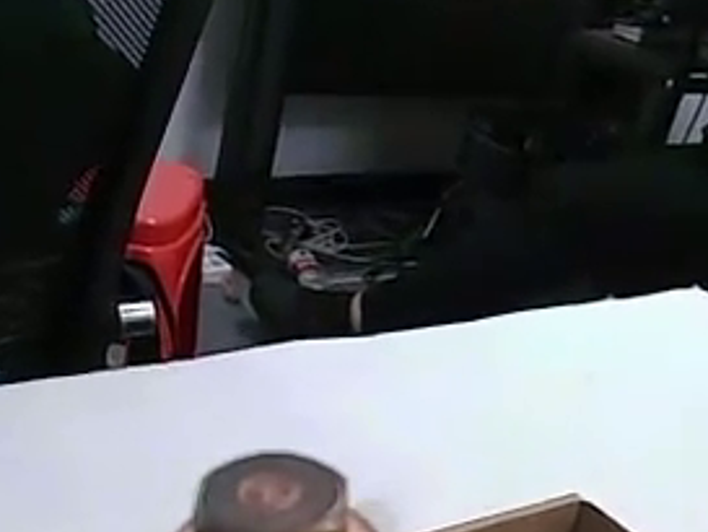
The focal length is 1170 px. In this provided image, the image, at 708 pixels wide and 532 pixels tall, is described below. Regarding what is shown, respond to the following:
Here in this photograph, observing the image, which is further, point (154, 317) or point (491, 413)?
point (154, 317)

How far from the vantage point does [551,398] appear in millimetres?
601

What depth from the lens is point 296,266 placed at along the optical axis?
7.006 ft

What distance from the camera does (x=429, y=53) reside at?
7.281ft

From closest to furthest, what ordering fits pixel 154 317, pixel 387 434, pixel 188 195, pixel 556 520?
pixel 556 520 → pixel 387 434 → pixel 154 317 → pixel 188 195

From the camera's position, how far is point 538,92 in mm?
2087

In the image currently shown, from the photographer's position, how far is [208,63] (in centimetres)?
213.9

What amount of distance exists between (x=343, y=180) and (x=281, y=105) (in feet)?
1.02

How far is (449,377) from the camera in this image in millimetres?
599

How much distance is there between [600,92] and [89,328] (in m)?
1.37

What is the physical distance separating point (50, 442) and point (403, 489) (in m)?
0.15

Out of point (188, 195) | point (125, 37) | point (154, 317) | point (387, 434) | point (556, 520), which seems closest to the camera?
point (556, 520)

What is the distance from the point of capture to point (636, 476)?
0.55 m

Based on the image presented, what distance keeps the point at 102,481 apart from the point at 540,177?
1455mm

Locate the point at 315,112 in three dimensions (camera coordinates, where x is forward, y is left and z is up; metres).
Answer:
(2.272, 0.075, 0.294)

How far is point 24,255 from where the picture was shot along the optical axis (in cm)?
75.9

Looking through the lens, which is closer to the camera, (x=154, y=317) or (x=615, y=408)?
(x=615, y=408)

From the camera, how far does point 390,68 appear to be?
2197mm

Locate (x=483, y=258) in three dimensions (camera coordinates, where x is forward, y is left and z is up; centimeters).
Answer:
(184.7, -20.4, 1.2)

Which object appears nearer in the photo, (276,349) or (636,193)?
(276,349)

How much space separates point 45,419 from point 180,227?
0.94m

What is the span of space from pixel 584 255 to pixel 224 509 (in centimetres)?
168.6

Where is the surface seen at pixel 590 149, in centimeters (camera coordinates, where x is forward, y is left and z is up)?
(202.8, -40.5, 19.9)
